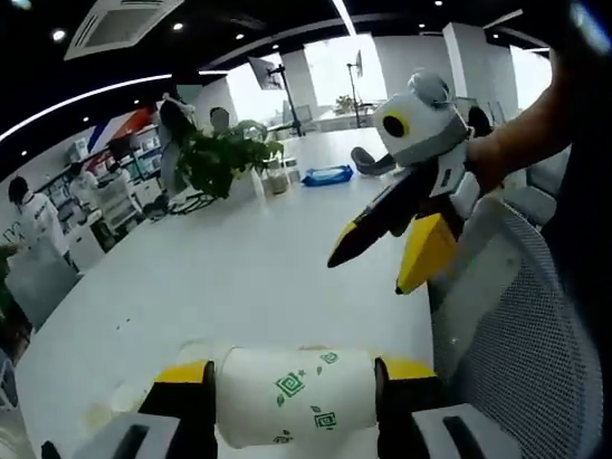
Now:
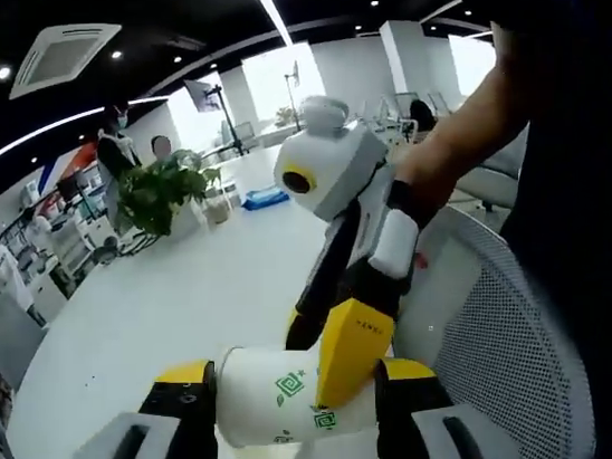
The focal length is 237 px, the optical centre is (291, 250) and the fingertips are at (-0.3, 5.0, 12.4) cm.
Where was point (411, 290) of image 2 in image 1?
[453, 280]
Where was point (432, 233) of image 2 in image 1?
[481, 223]
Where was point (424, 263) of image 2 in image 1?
[468, 255]
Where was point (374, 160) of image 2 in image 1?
[458, 135]
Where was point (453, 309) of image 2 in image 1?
[490, 303]
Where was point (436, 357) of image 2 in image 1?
[466, 349]
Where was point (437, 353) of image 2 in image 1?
[468, 345]
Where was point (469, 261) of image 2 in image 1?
[510, 255]
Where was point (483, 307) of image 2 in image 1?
[517, 301]
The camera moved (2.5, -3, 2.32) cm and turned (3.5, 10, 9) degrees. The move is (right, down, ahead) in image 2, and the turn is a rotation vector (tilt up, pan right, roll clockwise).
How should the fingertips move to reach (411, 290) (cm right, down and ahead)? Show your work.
Same point in image 1: (453, 280)
Lens distortion: too large to triangulate
Depth by eye ≈ 29.9 cm
Right of the camera ≈ 16.8 cm
Down from the camera ≈ 5.6 cm
Offset = (right, down, depth) - fingertips = (16.8, 5.6, 29.9) - (-0.3, 5.0, 12.4) = (17.1, 0.6, 17.5) cm
Between the fingers? no
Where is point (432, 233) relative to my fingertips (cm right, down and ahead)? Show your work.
Same point in image 1: (481, 223)
Lens distortion: too large to triangulate
Depth by eye ≈ 25.3 cm
Right of the camera ≈ 17.3 cm
Down from the camera ≈ -2.1 cm
Offset = (right, down, depth) - fingertips = (17.3, -2.1, 25.3) - (-0.3, 5.0, 12.4) = (17.6, -7.1, 12.9) cm
Between the fingers? no
